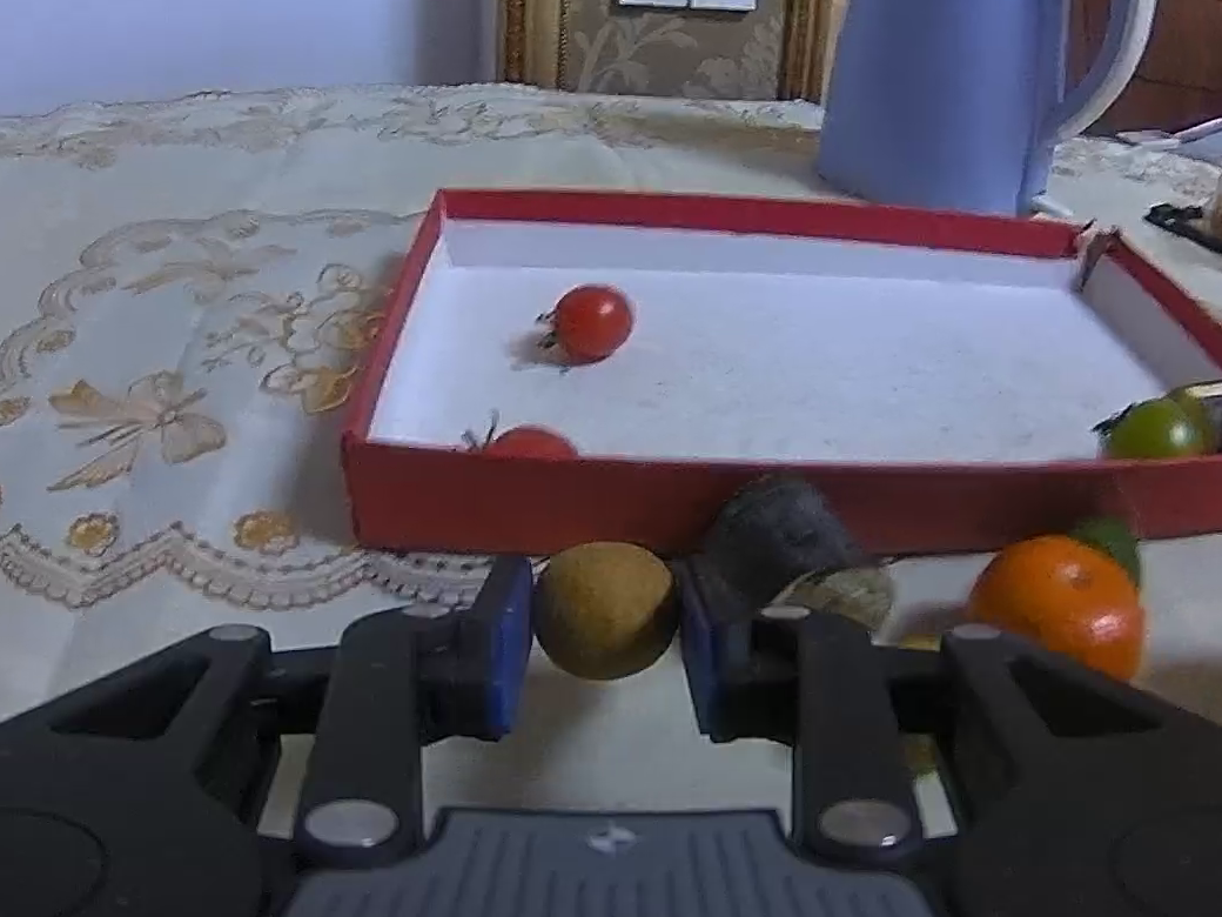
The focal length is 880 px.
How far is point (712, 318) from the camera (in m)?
0.34
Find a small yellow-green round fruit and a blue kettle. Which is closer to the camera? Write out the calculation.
Small yellow-green round fruit: at (605, 610), depth ~ 13.5 cm
Blue kettle: at (951, 106), depth ~ 45.0 cm
Depths: 13.5 < 45.0
Closer to the camera: small yellow-green round fruit
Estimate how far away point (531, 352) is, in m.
0.30
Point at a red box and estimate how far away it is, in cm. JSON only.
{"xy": [826, 329], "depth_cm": 33.4}
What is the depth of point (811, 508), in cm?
18.8
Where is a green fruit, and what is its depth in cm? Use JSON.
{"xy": [1160, 429], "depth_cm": 23.2}
